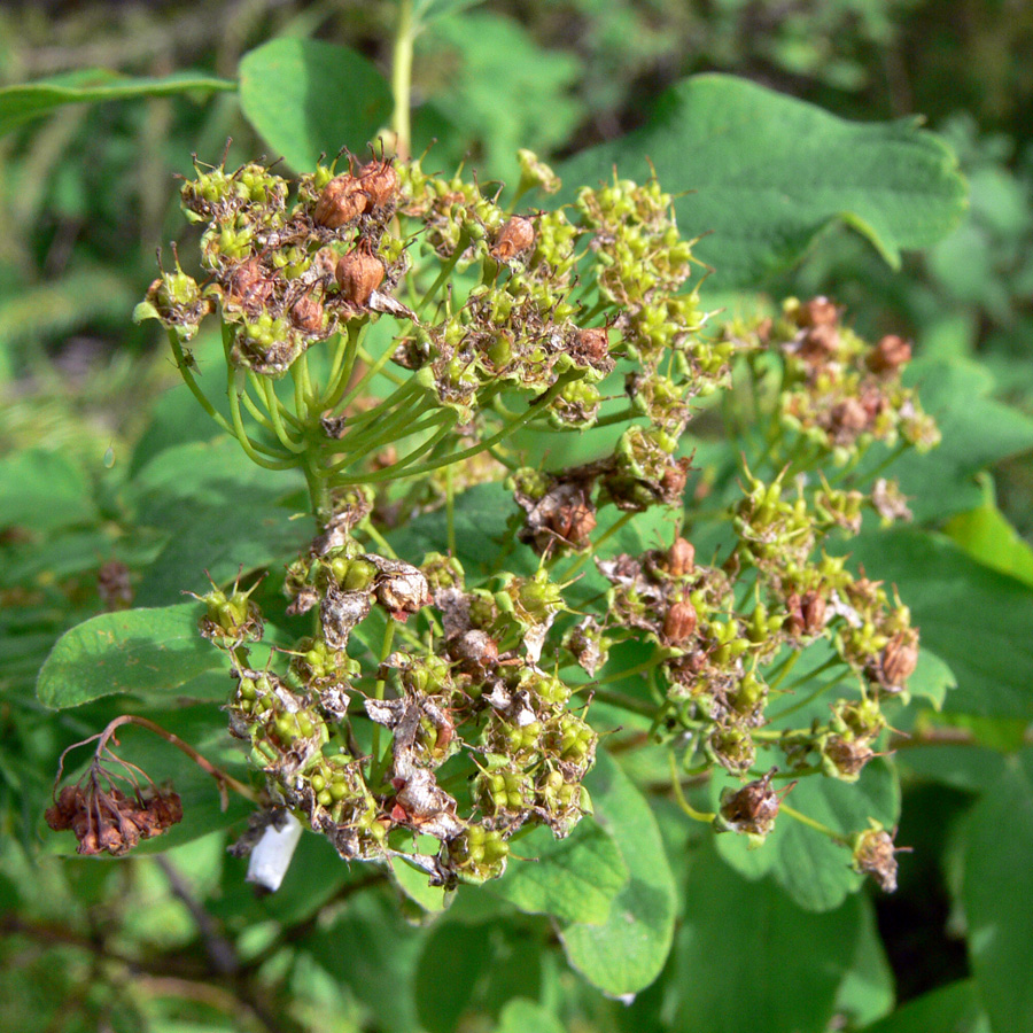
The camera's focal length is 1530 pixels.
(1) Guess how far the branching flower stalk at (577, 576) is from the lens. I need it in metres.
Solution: 0.12
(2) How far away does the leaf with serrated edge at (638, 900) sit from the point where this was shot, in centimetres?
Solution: 13
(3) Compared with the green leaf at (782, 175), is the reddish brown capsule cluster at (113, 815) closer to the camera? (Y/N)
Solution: Y.
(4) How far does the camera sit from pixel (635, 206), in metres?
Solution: 0.13
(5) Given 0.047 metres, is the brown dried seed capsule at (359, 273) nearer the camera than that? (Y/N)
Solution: N.
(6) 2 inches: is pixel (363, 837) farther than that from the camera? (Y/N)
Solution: Y.
